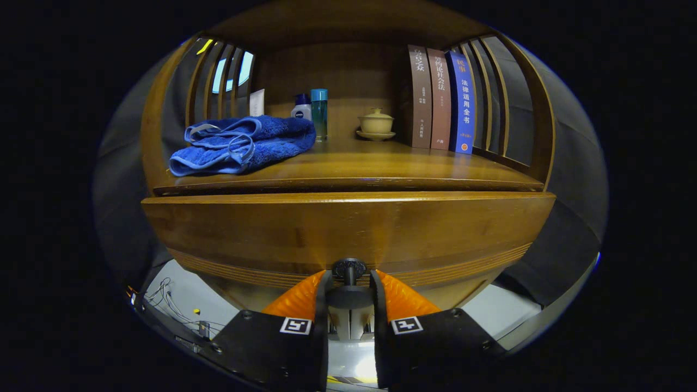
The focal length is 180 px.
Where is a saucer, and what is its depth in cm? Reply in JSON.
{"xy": [375, 136], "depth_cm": 34.6}
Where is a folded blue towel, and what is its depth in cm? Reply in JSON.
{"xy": [243, 144], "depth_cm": 15.1}
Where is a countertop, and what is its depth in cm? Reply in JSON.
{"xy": [370, 166], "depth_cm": 16.0}
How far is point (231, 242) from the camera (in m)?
0.119
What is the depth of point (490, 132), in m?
0.236
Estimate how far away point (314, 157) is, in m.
0.206
